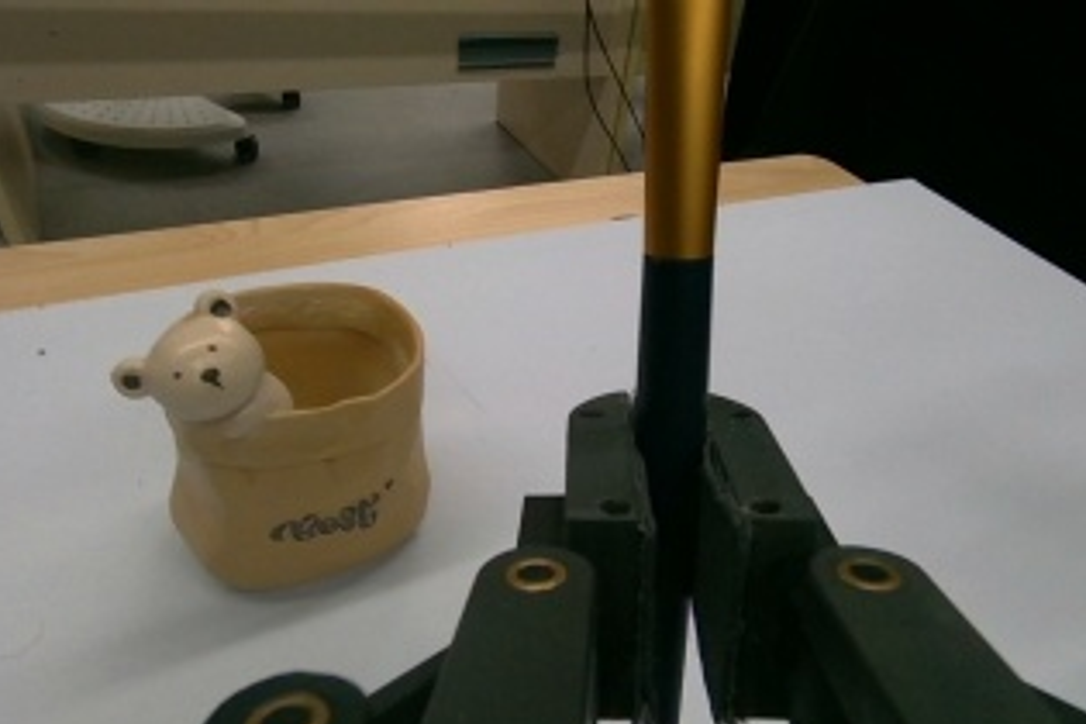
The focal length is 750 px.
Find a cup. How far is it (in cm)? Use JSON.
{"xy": [298, 449], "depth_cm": 21.2}
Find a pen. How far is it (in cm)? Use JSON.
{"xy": [684, 170], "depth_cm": 8.0}
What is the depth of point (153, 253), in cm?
41.8
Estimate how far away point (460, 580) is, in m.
0.264
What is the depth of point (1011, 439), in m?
0.365
